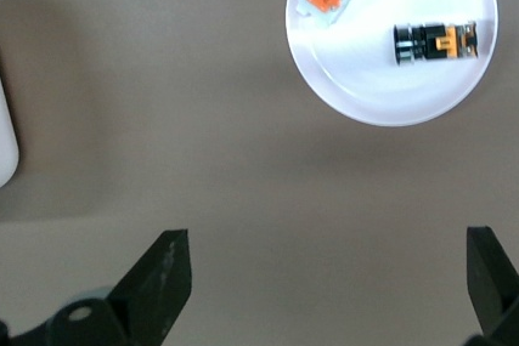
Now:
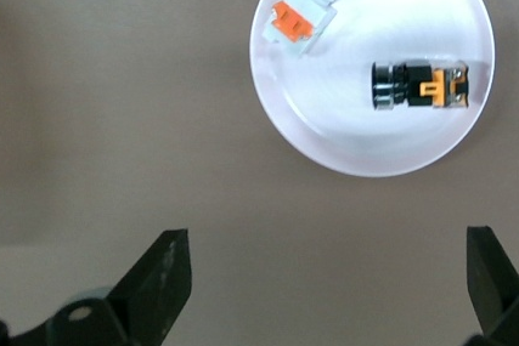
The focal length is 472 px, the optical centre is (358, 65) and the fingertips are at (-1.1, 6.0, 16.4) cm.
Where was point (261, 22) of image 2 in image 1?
out of view
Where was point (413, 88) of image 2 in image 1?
[430, 44]
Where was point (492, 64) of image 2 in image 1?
[496, 20]
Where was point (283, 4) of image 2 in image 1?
out of view
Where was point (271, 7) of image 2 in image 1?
out of view
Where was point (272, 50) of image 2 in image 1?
[305, 22]
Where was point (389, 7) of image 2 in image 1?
out of view
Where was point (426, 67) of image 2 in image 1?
[440, 26]
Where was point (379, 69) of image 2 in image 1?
[400, 30]
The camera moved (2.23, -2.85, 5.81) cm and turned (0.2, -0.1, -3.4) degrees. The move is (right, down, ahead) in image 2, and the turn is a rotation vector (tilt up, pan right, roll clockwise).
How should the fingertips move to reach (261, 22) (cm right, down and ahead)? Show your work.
Same point in image 1: out of view, so can't triangulate
Depth ≈ 36.3 cm
Right of the camera = (x − centre x) × depth / focal length = (261 − 358) × 36.3 / 472 = -7.5 cm
Down from the camera = (y − centre y) × depth / focal length = (22 − 65) × 36.3 / 472 = -3.3 cm
From the fingertips = (right, down, depth) − fingertips = (-7.5, -3.3, 36.3) − (-1.1, 6.0, 16.4) = (-6.4, -9.3, 19.9) cm
If I closed now, would that point be between the fingertips? no
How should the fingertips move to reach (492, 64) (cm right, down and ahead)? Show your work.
Same point in image 1: (496, 20)
Lens distortion: small
Without the rotation = (496, 20) rotated by (-0.2, 0.1, 3.4) degrees = (499, 30)
Shift in y = 30 − 64 = -34 px
Pixels from centre = 30 − 65 = -35 px
Depth = (focal length × move down − pixels from centre × move ahead) / shift = (472 × (-2.85) − (-35) × 5.81) / (-34) = (-1345.2 − (-203.35)) / (-34) = -1141.85 / (-34) = 33.6 cm
Right of the camera = (x − centre x) × depth / focal length = (492 − 358) × 33.6 / 472 = 9.5 cm
Down from the camera = (y − centre y) × depth / focal length = (64 − 65) × 33.6 / 472 = -0.1 cm
From the fingertips = (right, down, depth) − fingertips = (9.5, -0.1, 33.6) − (-1.1, 6.0, 16.4) = (10.6, -6.1, 17.2) cm
If I closed now, would that point be between the fingertips? no
